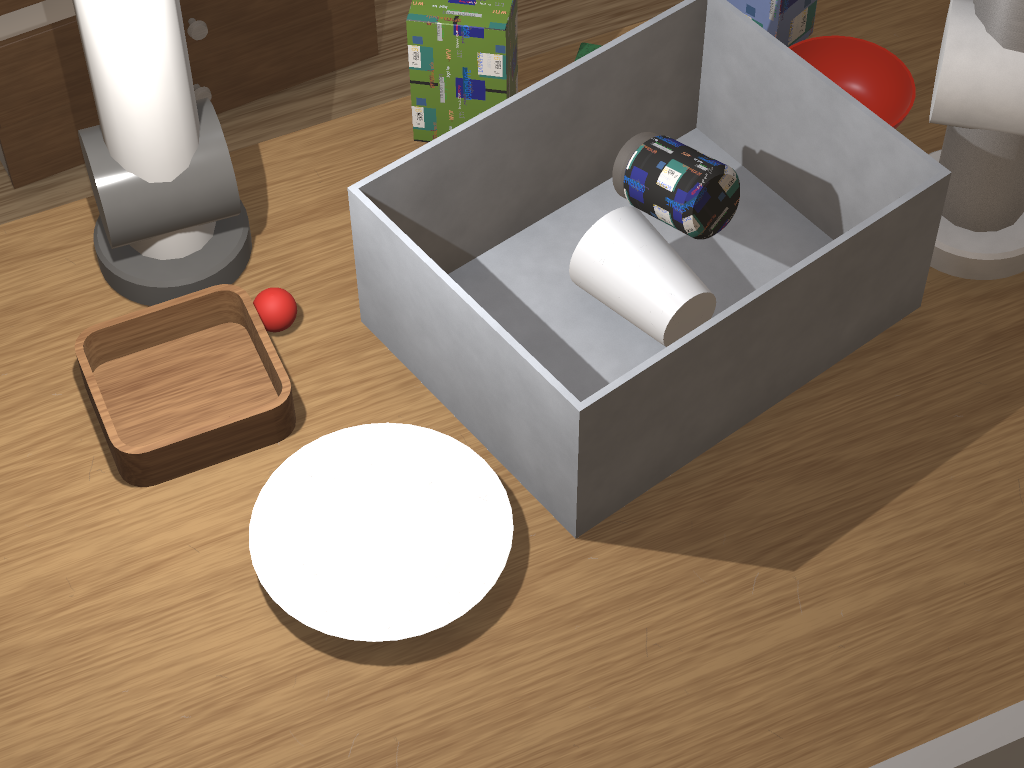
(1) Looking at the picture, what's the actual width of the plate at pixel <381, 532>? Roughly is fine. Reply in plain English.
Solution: I'd say 0.2 meters.
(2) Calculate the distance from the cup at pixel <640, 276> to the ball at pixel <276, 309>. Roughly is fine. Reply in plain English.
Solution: About 0.3 meters, straight-line.
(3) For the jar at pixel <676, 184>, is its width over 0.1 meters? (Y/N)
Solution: N.
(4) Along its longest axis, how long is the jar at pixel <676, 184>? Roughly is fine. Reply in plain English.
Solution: It measures roughly 0.1 meters.
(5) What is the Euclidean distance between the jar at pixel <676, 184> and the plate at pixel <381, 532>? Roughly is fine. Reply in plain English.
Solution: Best guess: 0.4 meters.
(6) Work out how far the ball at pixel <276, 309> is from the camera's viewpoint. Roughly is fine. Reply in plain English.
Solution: It's roughly 1.8 meters from the lens.
